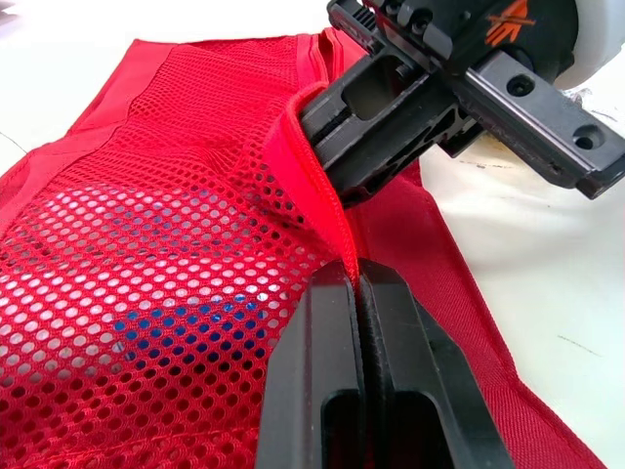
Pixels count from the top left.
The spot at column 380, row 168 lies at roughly 11 cm from the camera.
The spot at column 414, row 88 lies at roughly 10 cm from the camera.
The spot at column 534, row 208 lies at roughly 15 cm from the camera.
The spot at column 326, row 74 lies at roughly 22 cm from the camera.
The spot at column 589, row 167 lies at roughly 8 cm from the camera.
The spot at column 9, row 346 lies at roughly 10 cm from the camera.
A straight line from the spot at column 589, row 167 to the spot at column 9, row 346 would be 15 cm long.
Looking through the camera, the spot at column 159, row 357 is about 9 cm away.
